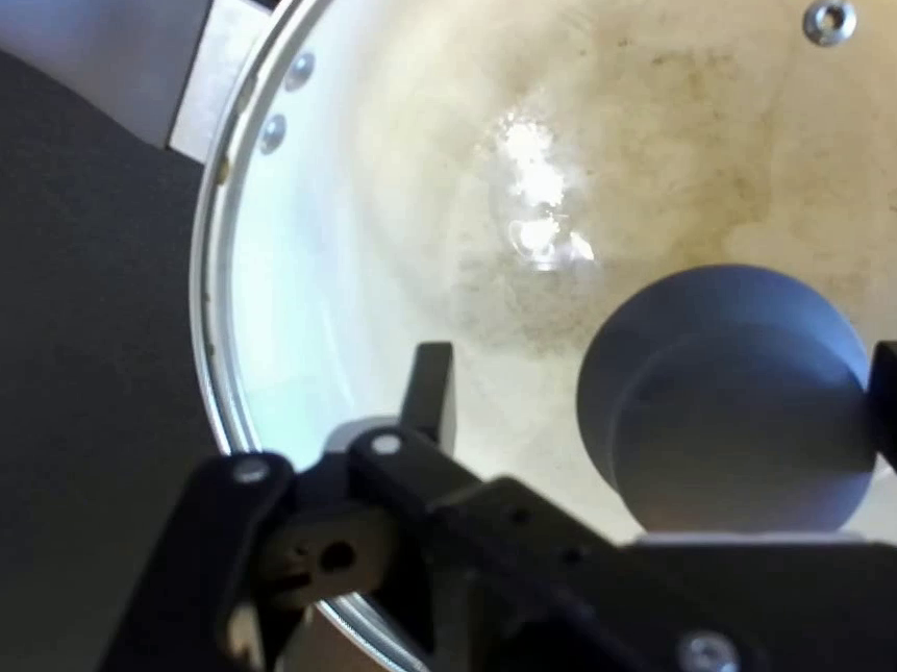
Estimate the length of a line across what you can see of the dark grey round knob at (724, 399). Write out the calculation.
Actual size ≈ 5.9 cm
Edge pixels: (577, 399), (866, 399)
Size in the image = 866 − 577 = 289 px
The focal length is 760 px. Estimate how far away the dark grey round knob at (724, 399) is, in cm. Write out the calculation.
Distance = focal length × actual size / size in the image = 760 × 5.9 / 289 = 15.5 cm
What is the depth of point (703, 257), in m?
0.267
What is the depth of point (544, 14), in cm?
24.2
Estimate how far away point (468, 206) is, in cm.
26.5
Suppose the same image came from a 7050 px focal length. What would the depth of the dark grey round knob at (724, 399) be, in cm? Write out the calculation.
Distance = focal length × actual size / size in the image = 7050 × 5.9 / 289 = 143.9 cm
